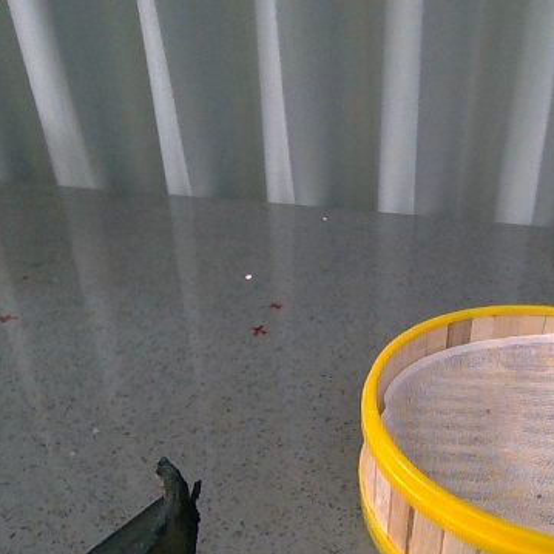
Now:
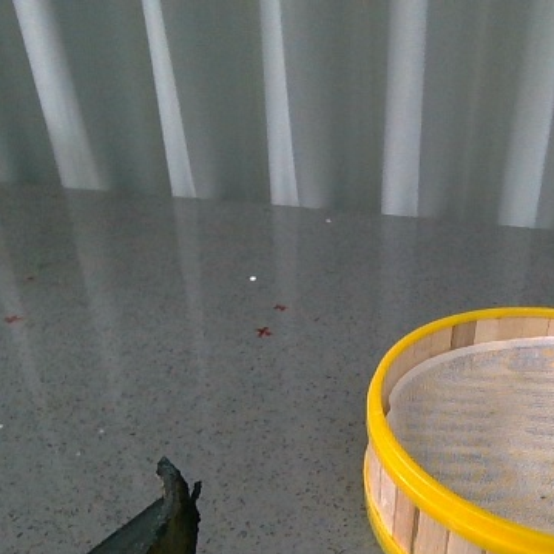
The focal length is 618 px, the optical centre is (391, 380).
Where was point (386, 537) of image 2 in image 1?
[381, 537]
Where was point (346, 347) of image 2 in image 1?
[342, 346]
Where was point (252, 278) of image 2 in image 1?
[248, 276]
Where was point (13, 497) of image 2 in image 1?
[6, 498]
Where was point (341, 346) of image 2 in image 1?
[337, 344]
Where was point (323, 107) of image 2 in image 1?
[319, 104]
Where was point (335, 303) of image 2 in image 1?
[331, 301]
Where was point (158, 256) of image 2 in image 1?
[153, 255]
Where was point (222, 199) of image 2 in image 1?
[219, 198]
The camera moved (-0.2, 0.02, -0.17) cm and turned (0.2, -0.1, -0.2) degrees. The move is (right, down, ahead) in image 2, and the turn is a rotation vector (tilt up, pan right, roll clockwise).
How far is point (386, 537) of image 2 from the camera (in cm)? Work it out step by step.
In image 1: (381, 537)
Lens distortion: small
Without the rotation = (381, 537) rotated by (-0.2, 0.1, 0.2) degrees = (382, 539)
Shift in x = 382 - 386 = -4 px, too small to triangulate
Depth by eye ≈ 30.7 cm
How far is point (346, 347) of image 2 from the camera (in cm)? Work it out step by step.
In image 1: (342, 346)
Lens distortion: small
Without the rotation = (342, 346) rotated by (-0.2, 0.1, 0.2) degrees = (343, 348)
Shift in x = 343 - 346 = -3 px, too small to triangulate
Depth by eye ≈ 48.8 cm
